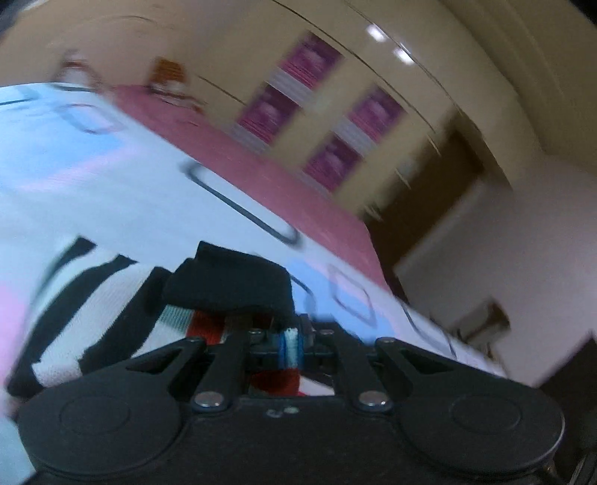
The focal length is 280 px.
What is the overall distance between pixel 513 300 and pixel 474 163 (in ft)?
6.043

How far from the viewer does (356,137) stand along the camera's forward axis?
2.365 metres

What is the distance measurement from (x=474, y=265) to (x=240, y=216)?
9.966 feet

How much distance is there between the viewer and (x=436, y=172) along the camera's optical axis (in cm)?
293.5

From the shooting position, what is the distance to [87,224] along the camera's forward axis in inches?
8.32

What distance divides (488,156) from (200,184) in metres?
3.310

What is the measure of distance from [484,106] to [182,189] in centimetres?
312.0

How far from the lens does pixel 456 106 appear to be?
7.019 feet

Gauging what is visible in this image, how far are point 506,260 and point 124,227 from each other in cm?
312.0

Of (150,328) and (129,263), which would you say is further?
(129,263)

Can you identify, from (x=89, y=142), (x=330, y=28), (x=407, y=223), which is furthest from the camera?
(x=407, y=223)

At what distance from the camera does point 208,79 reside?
2.038m

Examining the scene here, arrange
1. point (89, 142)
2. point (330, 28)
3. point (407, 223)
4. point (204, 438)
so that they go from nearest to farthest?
point (204, 438)
point (89, 142)
point (330, 28)
point (407, 223)

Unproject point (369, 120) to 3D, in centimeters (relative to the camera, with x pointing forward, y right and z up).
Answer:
(227.8, 71.0, 121.4)

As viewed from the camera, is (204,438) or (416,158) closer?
(204,438)

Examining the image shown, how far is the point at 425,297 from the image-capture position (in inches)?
119.17

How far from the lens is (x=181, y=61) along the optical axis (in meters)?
1.517

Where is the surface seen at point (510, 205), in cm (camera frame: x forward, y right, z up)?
(247.9, 256.6, 56.1)

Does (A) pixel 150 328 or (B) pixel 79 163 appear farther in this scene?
(B) pixel 79 163

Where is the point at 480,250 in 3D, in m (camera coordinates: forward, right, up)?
(2.636, 2.136, 0.026)

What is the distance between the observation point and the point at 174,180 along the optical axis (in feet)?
1.259

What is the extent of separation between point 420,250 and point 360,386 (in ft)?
12.592

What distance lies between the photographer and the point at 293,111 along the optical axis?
2240 millimetres
